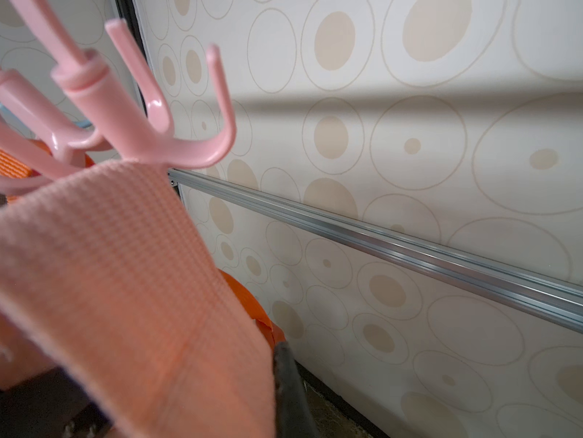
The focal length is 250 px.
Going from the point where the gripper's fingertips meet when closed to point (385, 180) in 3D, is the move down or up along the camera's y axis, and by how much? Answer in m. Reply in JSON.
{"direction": "up", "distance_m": 0.099}

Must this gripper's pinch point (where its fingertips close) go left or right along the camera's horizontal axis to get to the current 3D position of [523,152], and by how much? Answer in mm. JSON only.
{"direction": "right", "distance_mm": 226}

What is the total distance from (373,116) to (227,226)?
45.9 cm

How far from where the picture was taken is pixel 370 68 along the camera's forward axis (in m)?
0.301

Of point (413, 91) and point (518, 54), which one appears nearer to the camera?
point (518, 54)

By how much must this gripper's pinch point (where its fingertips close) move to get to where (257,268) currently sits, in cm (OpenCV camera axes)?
(-8.4, 7.1, 54.6)

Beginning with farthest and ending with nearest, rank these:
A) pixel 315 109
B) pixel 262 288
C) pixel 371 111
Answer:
pixel 262 288 > pixel 315 109 > pixel 371 111

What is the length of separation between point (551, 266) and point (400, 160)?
17.9 cm

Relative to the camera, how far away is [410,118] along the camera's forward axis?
0.973ft

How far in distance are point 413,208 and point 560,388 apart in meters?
0.252

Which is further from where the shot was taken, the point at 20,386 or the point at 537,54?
the point at 537,54

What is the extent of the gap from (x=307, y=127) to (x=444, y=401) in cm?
47.4

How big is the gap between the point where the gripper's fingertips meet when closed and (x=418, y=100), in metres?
0.296

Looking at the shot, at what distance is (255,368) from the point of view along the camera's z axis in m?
0.072

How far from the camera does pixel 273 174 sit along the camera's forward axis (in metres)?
0.471

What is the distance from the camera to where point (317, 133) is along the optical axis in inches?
14.84

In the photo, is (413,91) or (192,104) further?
(192,104)

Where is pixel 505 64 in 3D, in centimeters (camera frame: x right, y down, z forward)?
(19.0, -12.9, 23.5)

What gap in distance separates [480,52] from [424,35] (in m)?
0.054

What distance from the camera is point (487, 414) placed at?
38.7cm

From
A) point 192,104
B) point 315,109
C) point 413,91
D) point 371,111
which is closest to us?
point 413,91

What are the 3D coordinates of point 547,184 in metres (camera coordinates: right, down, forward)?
(0.239, -0.030, 0.250)

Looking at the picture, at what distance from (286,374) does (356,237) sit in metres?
0.321

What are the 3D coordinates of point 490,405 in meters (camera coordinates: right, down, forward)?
(0.285, 0.251, 0.379)

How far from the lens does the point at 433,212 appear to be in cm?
32.2

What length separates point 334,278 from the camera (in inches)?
18.86

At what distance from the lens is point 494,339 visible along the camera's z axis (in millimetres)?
339
